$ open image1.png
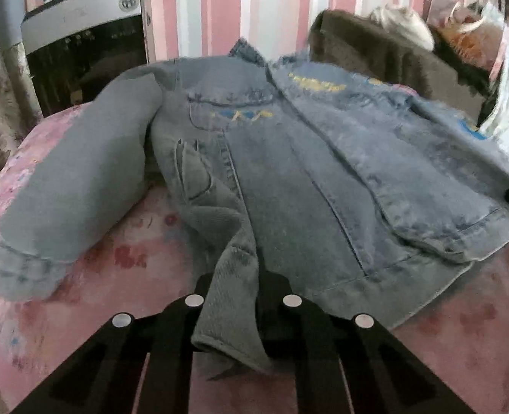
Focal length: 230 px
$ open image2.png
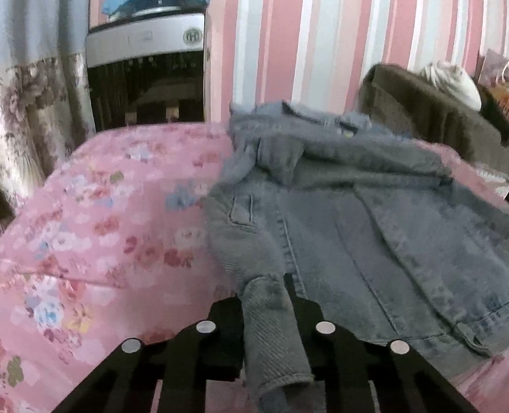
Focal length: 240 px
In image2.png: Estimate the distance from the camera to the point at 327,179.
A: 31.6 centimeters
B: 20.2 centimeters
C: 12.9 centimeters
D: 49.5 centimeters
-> A
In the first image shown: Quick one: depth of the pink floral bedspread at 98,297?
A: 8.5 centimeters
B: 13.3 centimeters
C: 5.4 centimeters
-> B
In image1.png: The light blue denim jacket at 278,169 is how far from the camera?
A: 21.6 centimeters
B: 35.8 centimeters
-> A
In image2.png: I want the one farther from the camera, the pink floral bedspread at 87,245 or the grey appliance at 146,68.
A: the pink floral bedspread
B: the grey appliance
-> B
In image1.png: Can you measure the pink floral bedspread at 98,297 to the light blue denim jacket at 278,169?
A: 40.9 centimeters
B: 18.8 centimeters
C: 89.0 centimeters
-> B
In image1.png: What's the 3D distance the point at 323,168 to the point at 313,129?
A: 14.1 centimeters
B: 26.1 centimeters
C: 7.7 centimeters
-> C
